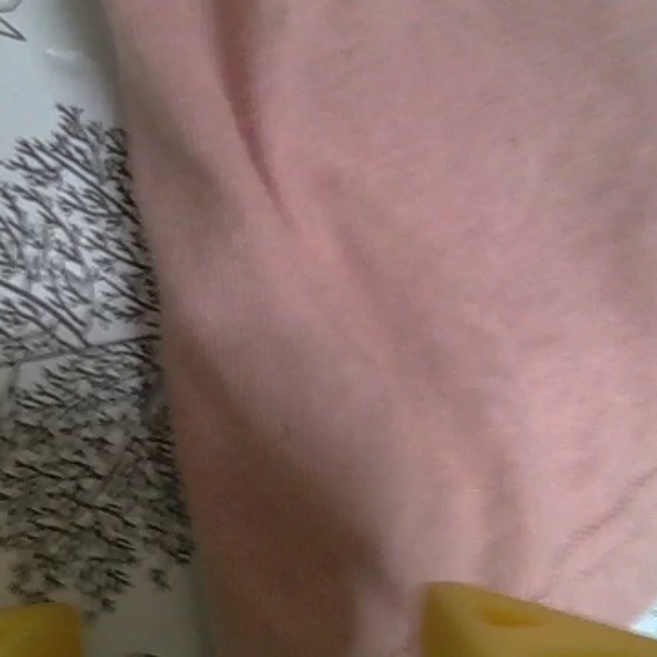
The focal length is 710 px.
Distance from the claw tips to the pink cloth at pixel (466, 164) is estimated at 7.7cm.
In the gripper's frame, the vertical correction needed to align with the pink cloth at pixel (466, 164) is 5.0cm up.
